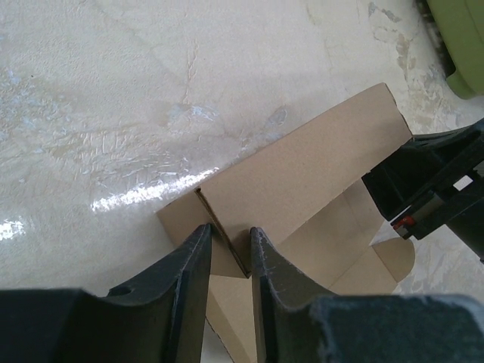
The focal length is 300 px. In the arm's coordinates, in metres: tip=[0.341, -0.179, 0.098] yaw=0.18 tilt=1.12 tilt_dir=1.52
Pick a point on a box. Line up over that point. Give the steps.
Box: at (298, 189)
Going straight down, the gripper lands at: (230, 232)
Offset right in the image ≈ 0.040 m
Offset up in the image ≈ 0.025 m
Image right, in the arm's axes = (cos(yaw), sin(yaw)) = (cos(0.18), sin(0.18)) = (0.984, 0.179)
Image up, in the arm's axes = (-sin(yaw), cos(yaw)) = (-0.179, 0.984)
Move = offset right · image right + offset up · image up = 0.040 · (0.984, 0.179) + 0.025 · (-0.179, 0.984) = (0.035, 0.032) m
Target = tip + move = (0.341, -0.179) + (0.035, 0.032) = (0.376, -0.147) m
Length of the move = √(0.035² + 0.032²) = 0.047 m
Already lined up (within 0.02 m)? 0.047 ≥ 0.02, so no
